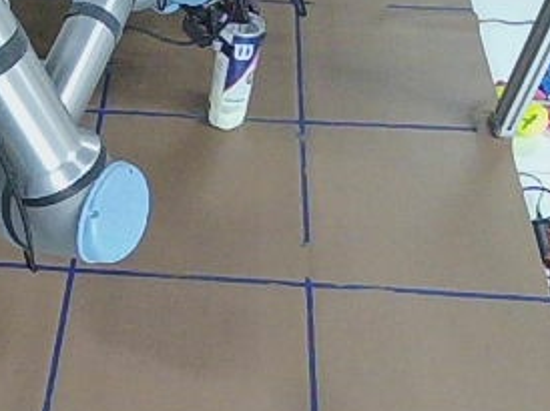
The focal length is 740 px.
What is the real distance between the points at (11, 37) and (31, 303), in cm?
58.0
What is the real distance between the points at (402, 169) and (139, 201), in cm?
72.7
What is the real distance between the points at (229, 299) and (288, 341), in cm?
11.9
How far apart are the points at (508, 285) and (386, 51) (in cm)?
63.3
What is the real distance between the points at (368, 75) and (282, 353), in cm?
72.6
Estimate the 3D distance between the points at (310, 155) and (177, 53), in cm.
39.6
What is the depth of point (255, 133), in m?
1.452
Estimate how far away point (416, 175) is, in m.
1.392
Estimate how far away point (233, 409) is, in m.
1.105
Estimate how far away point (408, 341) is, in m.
1.177
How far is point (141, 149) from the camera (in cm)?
141.8
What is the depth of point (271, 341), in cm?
117.9
